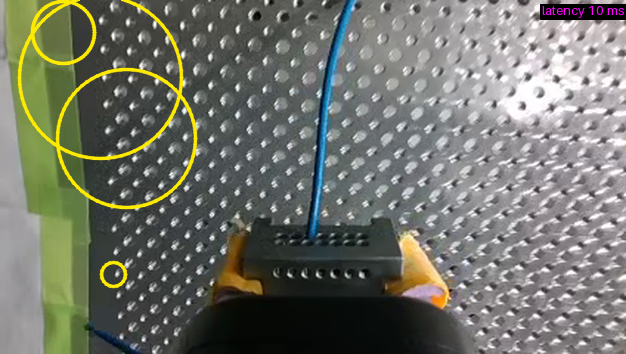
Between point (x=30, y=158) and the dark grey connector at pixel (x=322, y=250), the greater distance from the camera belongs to point (x=30, y=158).
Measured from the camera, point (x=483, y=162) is 33 centimetres away.
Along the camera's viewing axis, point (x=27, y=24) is 33 centimetres out.
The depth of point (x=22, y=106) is 34 centimetres.
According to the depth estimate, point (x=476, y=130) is 32 centimetres from the camera.
